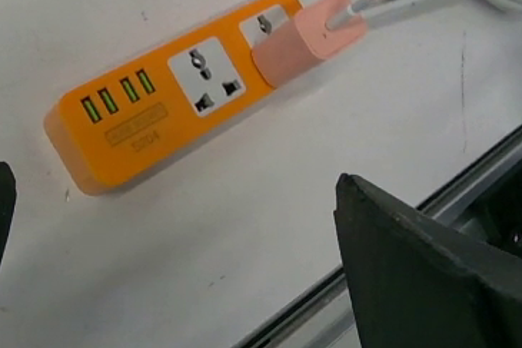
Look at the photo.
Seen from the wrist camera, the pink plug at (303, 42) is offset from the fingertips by 5.6 centimeters right.
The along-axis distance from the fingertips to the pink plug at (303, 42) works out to 11.7 centimeters.
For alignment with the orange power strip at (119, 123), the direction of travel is left.
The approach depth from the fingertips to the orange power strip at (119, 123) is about 8.3 centimeters.
